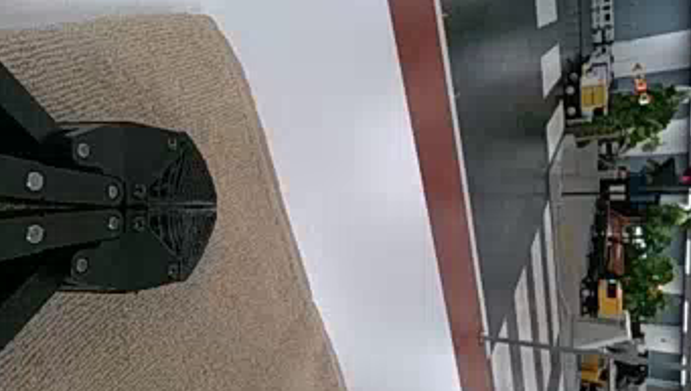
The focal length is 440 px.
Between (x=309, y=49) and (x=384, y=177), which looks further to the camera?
(x=384, y=177)

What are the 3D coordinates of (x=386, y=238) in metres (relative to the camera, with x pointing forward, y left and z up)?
(0.408, -0.038, -0.040)

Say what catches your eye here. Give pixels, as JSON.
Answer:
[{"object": "towel", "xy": [185, 361]}]

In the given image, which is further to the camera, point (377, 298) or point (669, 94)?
point (669, 94)

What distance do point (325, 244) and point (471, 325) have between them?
326.4 cm

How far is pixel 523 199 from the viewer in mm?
4757

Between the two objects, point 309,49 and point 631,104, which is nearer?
point 309,49

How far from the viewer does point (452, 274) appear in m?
3.058

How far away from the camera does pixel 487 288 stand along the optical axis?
359.2 cm

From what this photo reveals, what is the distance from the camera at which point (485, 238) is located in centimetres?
358.6

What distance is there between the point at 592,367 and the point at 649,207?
19.582 ft

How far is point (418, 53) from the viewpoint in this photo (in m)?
2.605

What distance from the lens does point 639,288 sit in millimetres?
9086

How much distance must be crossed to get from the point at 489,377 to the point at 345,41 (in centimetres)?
385.2

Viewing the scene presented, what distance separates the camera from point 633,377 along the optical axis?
856.9cm

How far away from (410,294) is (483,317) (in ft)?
11.031

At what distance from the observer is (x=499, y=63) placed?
4045 millimetres

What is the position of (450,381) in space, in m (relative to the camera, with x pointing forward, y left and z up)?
(0.533, -0.131, -0.232)
